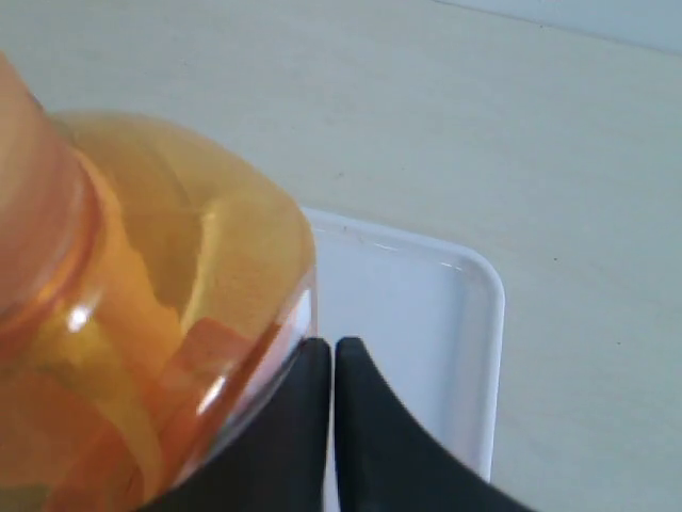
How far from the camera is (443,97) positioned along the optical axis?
17.01 inches

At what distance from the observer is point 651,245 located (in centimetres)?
35.6

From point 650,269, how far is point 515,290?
9.3 centimetres

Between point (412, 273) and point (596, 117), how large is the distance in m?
0.217

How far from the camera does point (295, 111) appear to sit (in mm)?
418

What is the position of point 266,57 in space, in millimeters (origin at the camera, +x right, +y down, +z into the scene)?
(-62, -153, 454)

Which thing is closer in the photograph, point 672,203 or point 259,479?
point 259,479

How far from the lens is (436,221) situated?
361mm

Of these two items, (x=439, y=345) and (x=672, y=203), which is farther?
(x=672, y=203)

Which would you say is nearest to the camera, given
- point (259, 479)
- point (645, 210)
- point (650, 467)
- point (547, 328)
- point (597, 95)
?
point (259, 479)

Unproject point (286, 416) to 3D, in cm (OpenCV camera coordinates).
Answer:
(-0.8, 2.8, 8.2)

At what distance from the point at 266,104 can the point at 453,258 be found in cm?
19.6

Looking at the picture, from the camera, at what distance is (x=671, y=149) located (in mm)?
407

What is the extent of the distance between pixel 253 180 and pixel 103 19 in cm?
23.7

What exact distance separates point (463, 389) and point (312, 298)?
102mm

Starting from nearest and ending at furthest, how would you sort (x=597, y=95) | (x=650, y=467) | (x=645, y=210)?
(x=650, y=467)
(x=645, y=210)
(x=597, y=95)

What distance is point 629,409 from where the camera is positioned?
29.3cm

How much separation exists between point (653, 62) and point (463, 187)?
23.7 cm

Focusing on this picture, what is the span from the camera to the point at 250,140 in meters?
0.398

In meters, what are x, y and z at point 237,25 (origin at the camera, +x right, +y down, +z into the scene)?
(-0.092, -0.189, 0.478)

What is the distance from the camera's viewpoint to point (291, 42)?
1.531 ft

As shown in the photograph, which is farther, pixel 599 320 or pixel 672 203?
pixel 672 203

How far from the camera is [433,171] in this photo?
0.387 meters
